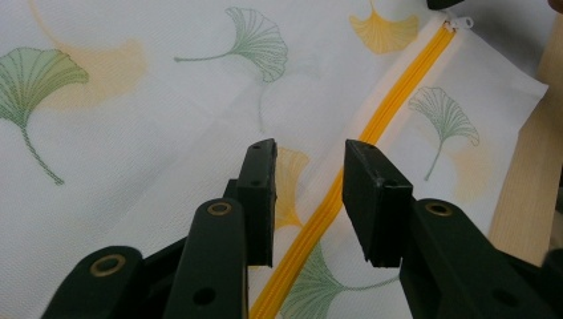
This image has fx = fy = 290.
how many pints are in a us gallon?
8 pints
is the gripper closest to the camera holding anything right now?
no, its two black jaws are open and nothing seems to be gripped between them.
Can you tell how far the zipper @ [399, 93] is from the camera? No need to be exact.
7 in
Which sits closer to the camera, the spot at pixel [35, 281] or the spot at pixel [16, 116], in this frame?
The spot at pixel [35, 281]
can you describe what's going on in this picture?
a black two-jaw gripper is open over a white fabric item printed with green and yellow ginkgo leaves. a yellow-orange zipper runs diagonally across it, with a metal pull near the top right. part of a light wooden surface shows along the right edge.
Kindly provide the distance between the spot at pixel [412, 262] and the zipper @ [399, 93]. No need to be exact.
5 in
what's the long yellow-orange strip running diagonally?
it's a zipper.
